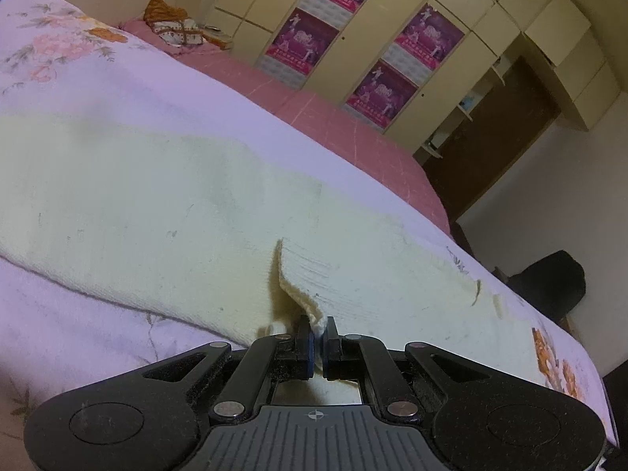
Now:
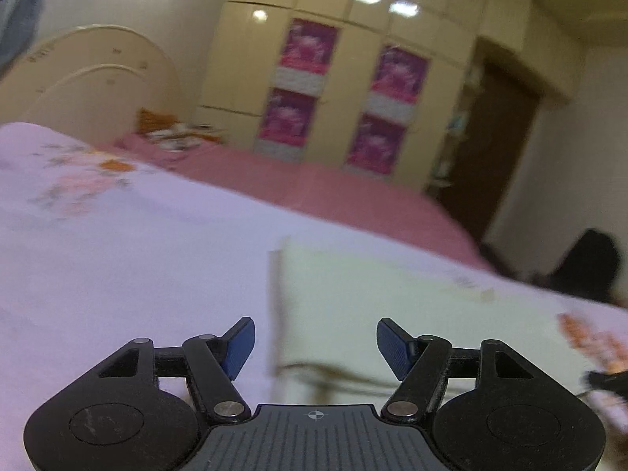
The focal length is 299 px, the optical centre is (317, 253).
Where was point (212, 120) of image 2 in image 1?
[222, 24]
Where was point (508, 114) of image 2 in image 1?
[520, 114]
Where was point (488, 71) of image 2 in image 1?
[514, 69]
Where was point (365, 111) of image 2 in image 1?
[382, 59]
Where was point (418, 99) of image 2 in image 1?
[437, 66]
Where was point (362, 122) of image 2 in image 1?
[375, 68]
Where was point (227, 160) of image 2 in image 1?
[226, 66]
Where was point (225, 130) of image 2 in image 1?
[233, 37]
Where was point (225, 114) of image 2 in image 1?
[238, 22]
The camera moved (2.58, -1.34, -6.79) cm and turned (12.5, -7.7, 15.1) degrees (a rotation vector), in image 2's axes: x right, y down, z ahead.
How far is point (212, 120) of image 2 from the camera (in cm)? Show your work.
Match in image 1: (222, 24)
Lens distortion: too large to triangulate
Depth by eye ≈ 218.3 cm
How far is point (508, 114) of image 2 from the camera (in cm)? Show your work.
Match in image 1: (520, 114)
Lens distortion: too large to triangulate
Depth by eye ≈ 250.0 cm
